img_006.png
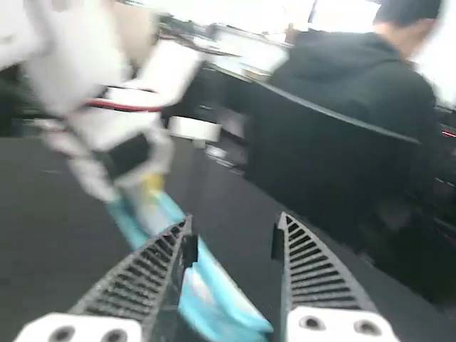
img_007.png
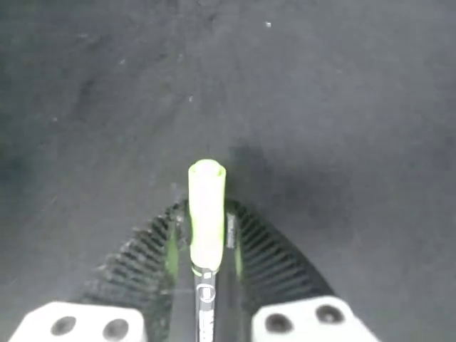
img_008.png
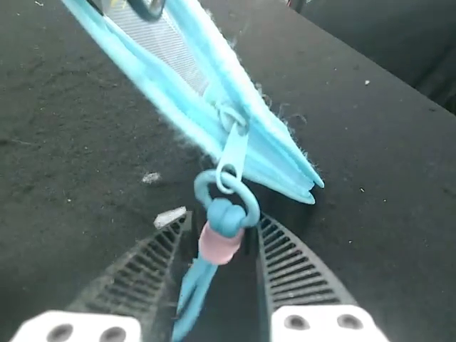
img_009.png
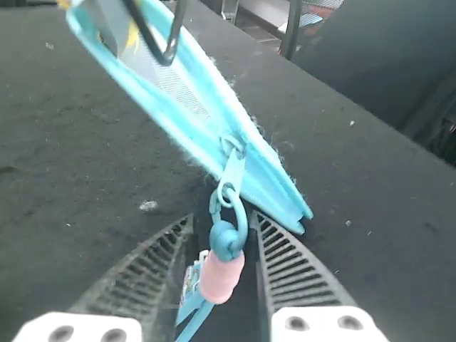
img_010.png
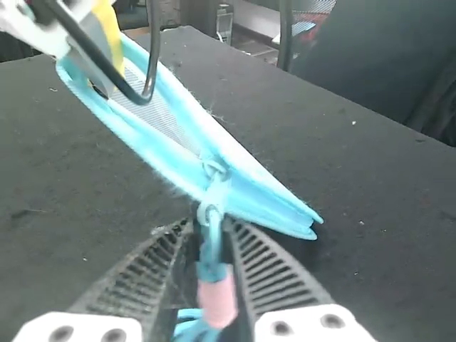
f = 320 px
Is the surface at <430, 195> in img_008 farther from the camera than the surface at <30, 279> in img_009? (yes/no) yes
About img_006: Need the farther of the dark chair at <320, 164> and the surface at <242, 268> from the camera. the dark chair at <320, 164>
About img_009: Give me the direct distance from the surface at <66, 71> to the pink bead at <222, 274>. 36.4 cm
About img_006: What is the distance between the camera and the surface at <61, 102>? 14.6 cm
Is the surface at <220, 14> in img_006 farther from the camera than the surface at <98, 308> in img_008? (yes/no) yes
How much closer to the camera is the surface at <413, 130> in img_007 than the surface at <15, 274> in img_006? 22.1 cm
